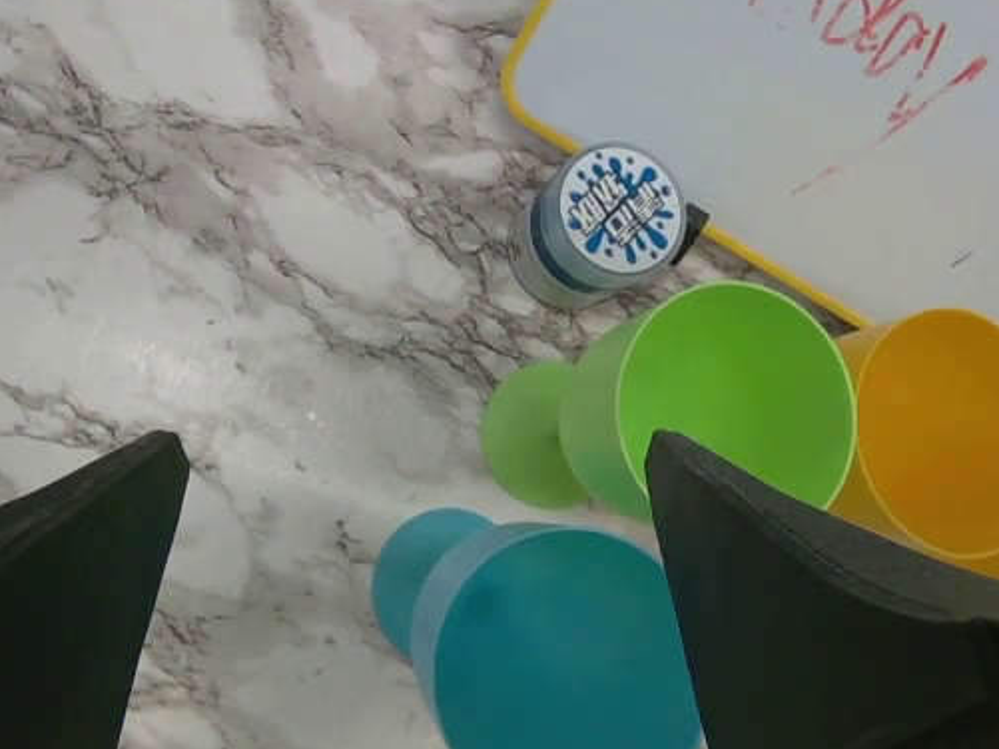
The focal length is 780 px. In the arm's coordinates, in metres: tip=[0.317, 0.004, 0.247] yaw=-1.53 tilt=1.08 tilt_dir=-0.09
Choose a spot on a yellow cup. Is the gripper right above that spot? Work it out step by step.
Yellow cup: at (960, 445)
Where the gripper would land: (320, 480)
Error right in the picture ≈ 0.233 m
Error up in the picture ≈ 0.011 m
Picture right, in the arm's axes = (cos(yaw), sin(yaw)) = (cos(-1.53), sin(-1.53)) = (0.041, -0.999)
Picture up, in the arm's axes = (-sin(yaw), cos(yaw)) = (0.999, 0.041)
Move = error right × picture right + error up × picture up = 0.233 × (0.041, -0.999) + 0.011 × (0.999, 0.041) = (0.021, -0.232) m
Target = tip + move = (0.317, 0.004) + (0.021, -0.232) = (0.338, -0.228) m
Distance to move = √(0.021² + (-0.232)²) = 0.233 m
Lined up (within 0.02 m)? 0.233 ≥ 0.02, so no
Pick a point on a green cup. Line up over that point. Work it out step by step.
Green cup: at (730, 365)
Where the gripper would land: (320, 480)
Error right in the picture ≈ 0.141 m
Error up in the picture ≈ 0.040 m
Picture right, in the arm's axes = (cos(yaw), sin(yaw)) = (cos(-1.53), sin(-1.53)) = (0.041, -0.999)
Picture up, in the arm's axes = (-sin(yaw), cos(yaw)) = (0.999, 0.041)
Move = error right × picture right + error up × picture up = 0.141 × (0.041, -0.999) + 0.040 × (0.999, 0.041) = (0.046, -0.139) m
Target = tip + move = (0.317, 0.004) + (0.046, -0.139) = (0.363, -0.135) m
Distance to move = √(0.046² + (-0.139)²) = 0.146 m
Lined up before moving (within 0.02 m)? 0.146 ≥ 0.02, so no
